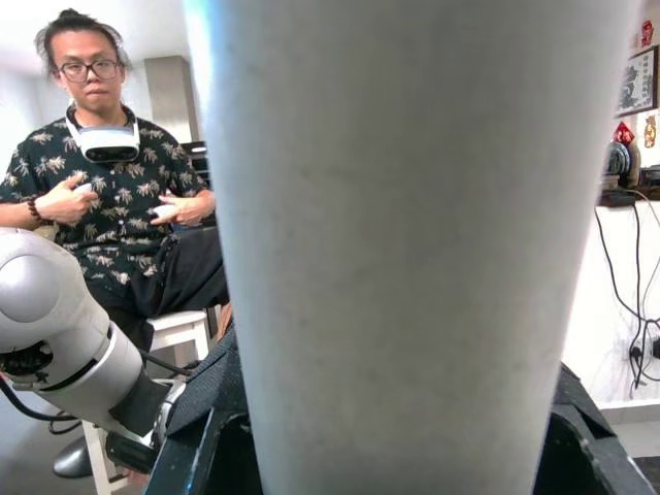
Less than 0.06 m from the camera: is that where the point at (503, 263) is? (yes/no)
Yes.

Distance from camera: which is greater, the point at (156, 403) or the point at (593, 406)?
point at (156, 403)

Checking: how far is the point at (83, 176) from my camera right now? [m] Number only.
1.009

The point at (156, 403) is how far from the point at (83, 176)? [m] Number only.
0.881

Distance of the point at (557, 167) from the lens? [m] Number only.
0.047

